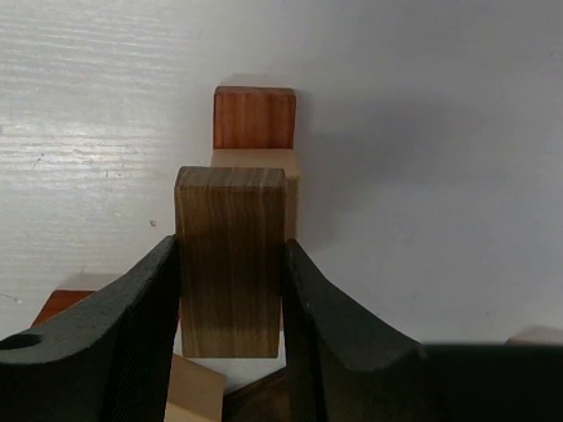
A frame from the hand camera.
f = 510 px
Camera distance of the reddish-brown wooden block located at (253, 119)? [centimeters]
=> 18.0 cm
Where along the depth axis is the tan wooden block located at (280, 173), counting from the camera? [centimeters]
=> 13.8 cm
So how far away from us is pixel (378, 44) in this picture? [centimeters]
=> 18.5 cm
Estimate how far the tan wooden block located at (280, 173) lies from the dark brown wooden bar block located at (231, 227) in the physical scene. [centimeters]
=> 2.0 cm
